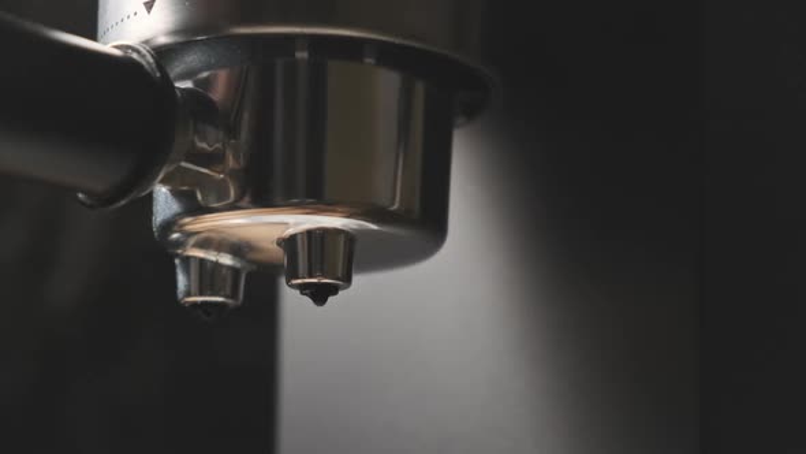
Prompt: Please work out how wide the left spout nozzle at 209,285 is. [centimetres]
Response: 1.5 cm wide.

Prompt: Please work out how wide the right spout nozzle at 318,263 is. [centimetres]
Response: 1.5 cm wide.

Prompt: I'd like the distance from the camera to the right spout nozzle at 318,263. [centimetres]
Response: Looks like 33.8 cm.

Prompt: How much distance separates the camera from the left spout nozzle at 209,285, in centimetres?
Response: I'd estimate 36.2 cm.

